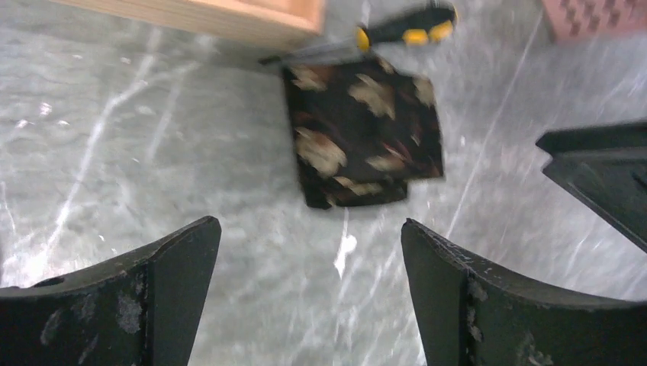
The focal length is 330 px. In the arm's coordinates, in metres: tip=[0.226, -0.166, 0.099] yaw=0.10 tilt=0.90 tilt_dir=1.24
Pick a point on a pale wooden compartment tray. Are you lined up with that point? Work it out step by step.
Pale wooden compartment tray: pixel (268, 23)
Going straight down, the gripper lands at: (253, 198)
Gap right in the picture ≈ -0.005 m, after correcting for the viewing angle (in raw pixels, the point is right of the landing spot)
Gap up in the picture ≈ 0.101 m
Picture right, in the arm's axes = (cos(yaw), sin(yaw)) = (cos(0.10), sin(0.10)) = (0.995, 0.100)
Picture up, in the arm's axes = (-sin(yaw), cos(yaw)) = (-0.100, 0.995)
Move = gap right × picture right + gap up × picture up = -0.005 × (0.995, 0.100) + 0.101 × (-0.100, 0.995) = (-0.015, 0.100) m
Goal = tip + move = (0.226, -0.166) + (-0.015, 0.100) = (0.211, -0.066) m
Distance to move = √((-0.015)² + 0.100²) = 0.101 m
Lined up (within 0.02 m)? 0.101 ≥ 0.02, so no
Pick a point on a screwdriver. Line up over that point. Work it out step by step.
Screwdriver: pixel (421, 27)
Going straight down, the gripper lands at: (253, 198)
Gap right in the picture ≈ 0.119 m
Gap up in the picture ≈ 0.127 m
Picture right, in the arm's axes = (cos(yaw), sin(yaw)) = (cos(0.10), sin(0.10)) = (0.995, 0.100)
Picture up, in the arm's axes = (-sin(yaw), cos(yaw)) = (-0.100, 0.995)
Move = gap right × picture right + gap up × picture up = 0.119 × (0.995, 0.100) + 0.127 × (-0.100, 0.995) = (0.106, 0.138) m
Goal = tip + move = (0.226, -0.166) + (0.106, 0.138) = (0.332, -0.028) m
Distance to move = √(0.106² + 0.138²) = 0.174 m
Lined up before moving (within 0.02 m)? 0.174 ≥ 0.02, so no
